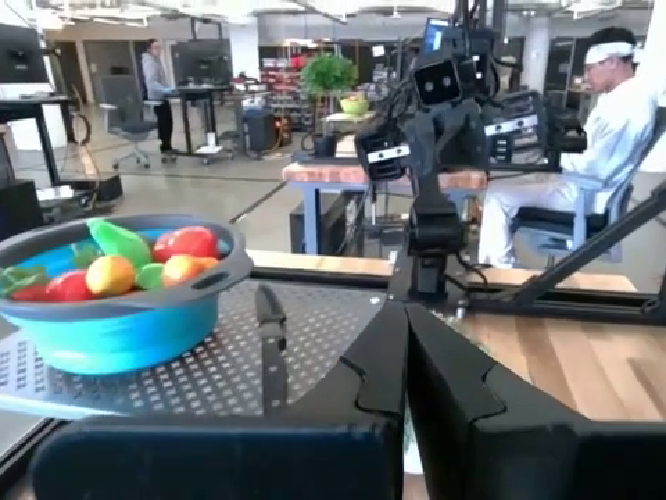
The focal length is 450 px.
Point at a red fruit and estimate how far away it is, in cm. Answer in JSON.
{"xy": [68, 286], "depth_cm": 31.6}
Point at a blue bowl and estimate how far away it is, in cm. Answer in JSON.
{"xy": [120, 334], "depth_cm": 31.5}
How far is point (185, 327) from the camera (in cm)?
35.0
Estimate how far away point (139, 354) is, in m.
0.339
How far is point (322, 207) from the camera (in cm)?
207.8
